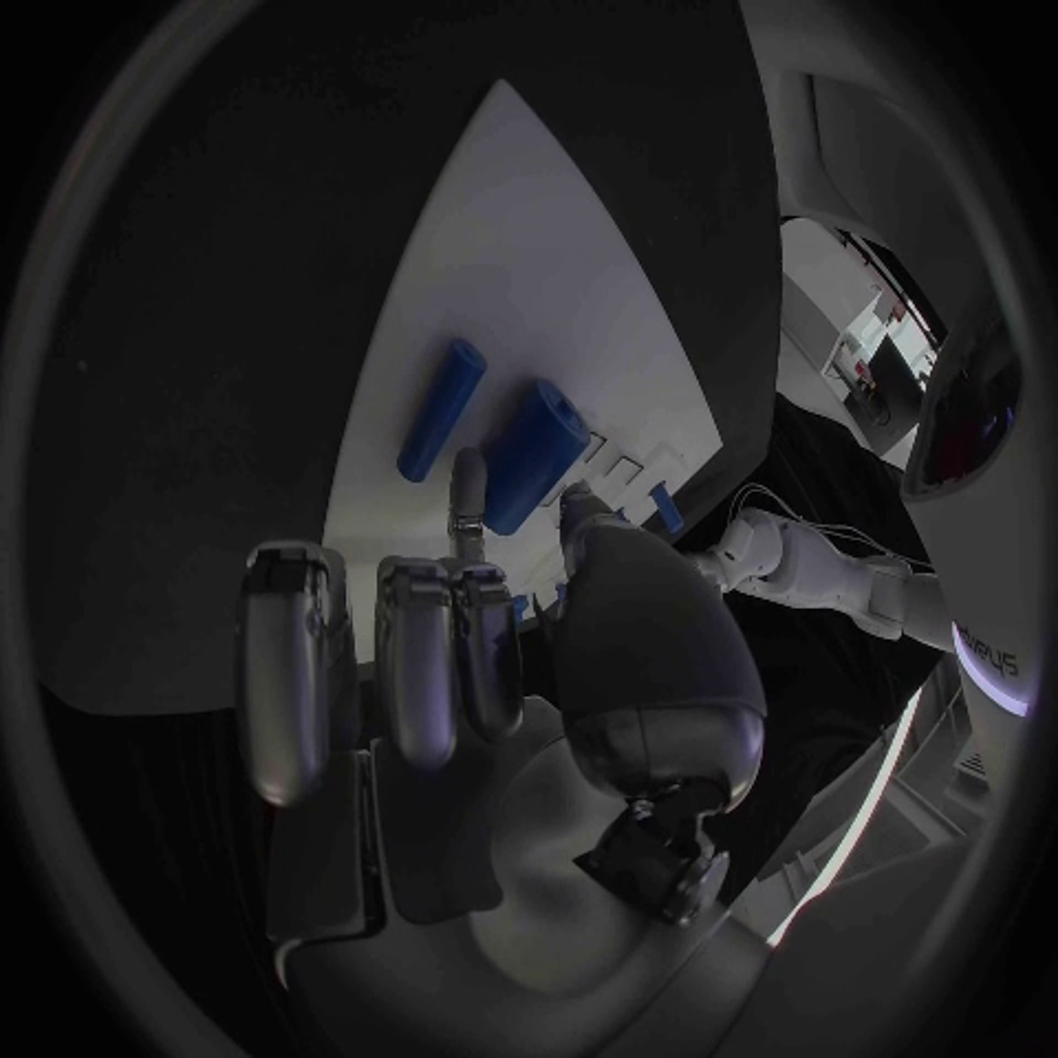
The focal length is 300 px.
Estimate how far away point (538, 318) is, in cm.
10.3
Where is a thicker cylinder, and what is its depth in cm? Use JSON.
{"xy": [536, 452], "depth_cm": 11.9}
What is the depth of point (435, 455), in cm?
10.9
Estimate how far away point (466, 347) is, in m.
0.091
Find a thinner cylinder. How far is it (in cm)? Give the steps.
Pixel: (441, 406)
Edges: (404, 475), (472, 347)
Apparent size = √((472 − 404)² + (475 − 347)²) = 145 px
Actual size ≈ 4.7 cm
Distance = focal length × actual size / apparent size = 300 × 4.7 / 145 = 9.7 cm
